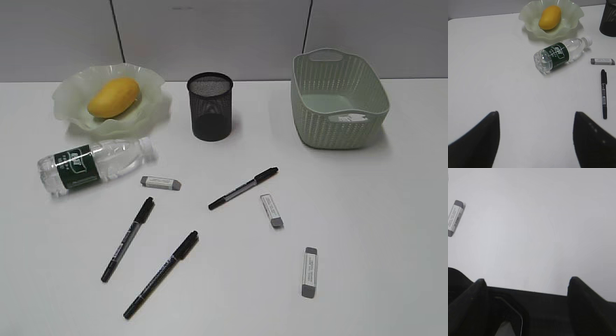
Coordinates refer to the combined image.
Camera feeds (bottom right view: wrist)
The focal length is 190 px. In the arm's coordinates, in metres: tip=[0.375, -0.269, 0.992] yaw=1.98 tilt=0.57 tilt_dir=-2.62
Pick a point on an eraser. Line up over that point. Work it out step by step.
Eraser: pixel (453, 218)
Where the gripper would land: (534, 284)
Error right in the image: about -0.143 m
Error up in the image: about 0.119 m
Image right, in the arm's axes = (cos(yaw), sin(yaw)) = (cos(1.98), sin(1.98)) = (-0.398, 0.917)
Image up, in the arm's axes = (-sin(yaw), cos(yaw)) = (-0.917, -0.398)
Move = error right * image right + error up * image up = -0.143 * (-0.398, 0.917) + 0.119 * (-0.917, -0.398) = (-0.052, -0.178) m
Goal = tip + move = (0.375, -0.269) + (-0.052, -0.178) = (0.323, -0.447) m
Length of the move = sqrt((-0.052)^2 + (-0.178)^2) = 0.185 m
Lined up to begin with (within 0.02 m)? 0.185 >= 0.02, so no
